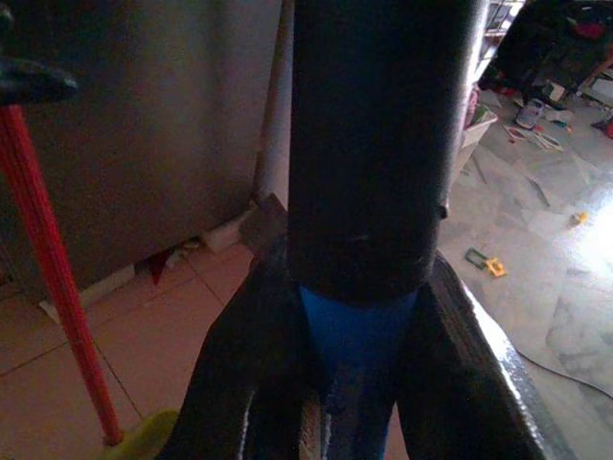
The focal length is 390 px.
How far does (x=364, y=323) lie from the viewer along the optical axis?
64 mm

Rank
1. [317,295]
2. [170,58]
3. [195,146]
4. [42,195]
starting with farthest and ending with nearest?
[195,146], [170,58], [42,195], [317,295]

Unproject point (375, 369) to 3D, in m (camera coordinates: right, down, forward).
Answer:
(0.012, 0.026, 0.070)

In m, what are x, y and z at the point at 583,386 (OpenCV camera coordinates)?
(0.779, 0.455, 1.102)

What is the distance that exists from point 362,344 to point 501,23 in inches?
31.85

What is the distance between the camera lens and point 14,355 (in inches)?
32.73

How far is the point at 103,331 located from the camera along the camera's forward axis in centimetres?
89.3

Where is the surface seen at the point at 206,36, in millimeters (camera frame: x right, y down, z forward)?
(-178, -334, 697)

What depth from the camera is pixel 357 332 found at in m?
0.065

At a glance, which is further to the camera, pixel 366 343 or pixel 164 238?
pixel 164 238

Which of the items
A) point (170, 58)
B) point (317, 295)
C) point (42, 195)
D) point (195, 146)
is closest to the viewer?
point (317, 295)

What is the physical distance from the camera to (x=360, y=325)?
65mm

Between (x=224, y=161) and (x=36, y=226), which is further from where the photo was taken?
(x=224, y=161)

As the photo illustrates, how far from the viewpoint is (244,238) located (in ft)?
3.764

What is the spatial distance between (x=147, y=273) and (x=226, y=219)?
24.8 centimetres

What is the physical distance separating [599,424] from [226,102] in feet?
4.051

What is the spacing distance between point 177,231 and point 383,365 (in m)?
0.965

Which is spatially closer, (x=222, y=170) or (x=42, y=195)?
(x=42, y=195)

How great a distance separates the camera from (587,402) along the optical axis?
1.070 metres

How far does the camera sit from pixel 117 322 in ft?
2.994

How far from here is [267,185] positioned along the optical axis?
1154 mm

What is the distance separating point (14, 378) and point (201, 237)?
50.7cm

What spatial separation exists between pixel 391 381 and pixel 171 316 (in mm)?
962
